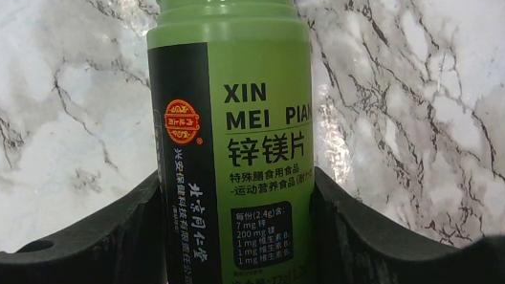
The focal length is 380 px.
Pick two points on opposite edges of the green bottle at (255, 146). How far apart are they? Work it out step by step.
True size ≈ 4.5 cm
Edges: (157, 152), (312, 143)
Apparent size = √((312 - 157)² + (152 - 143)²) = 155 px
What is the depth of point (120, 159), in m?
0.191
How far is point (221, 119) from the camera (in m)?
0.095
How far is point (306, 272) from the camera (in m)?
0.112
